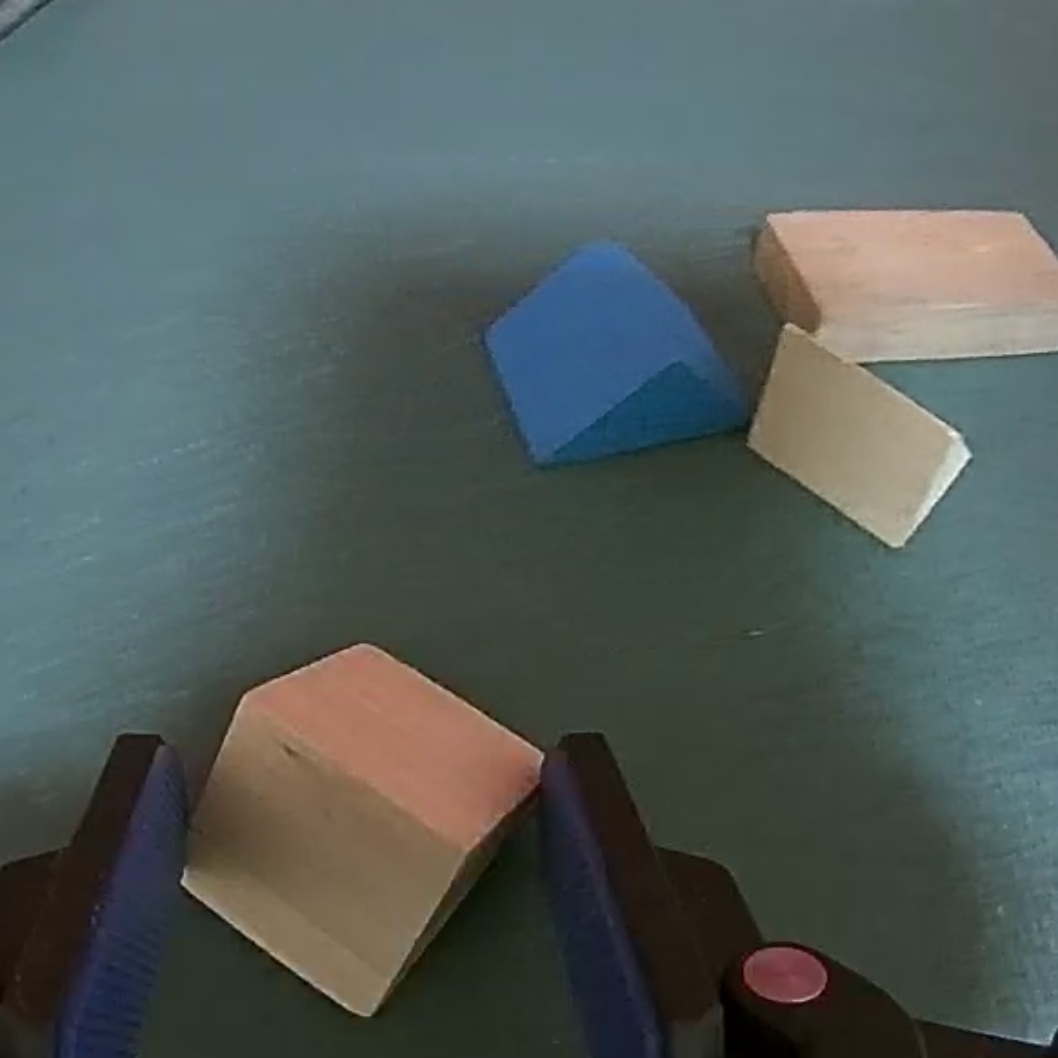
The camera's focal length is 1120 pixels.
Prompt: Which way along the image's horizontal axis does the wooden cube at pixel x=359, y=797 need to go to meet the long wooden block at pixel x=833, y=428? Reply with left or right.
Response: right

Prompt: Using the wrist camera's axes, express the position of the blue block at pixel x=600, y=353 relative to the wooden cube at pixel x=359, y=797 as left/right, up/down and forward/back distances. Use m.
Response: 0.036 right, then 0.051 up, then 0.055 forward

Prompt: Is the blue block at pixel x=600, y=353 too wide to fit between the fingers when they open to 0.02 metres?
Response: Yes

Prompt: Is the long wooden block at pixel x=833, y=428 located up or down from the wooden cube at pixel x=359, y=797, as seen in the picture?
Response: up

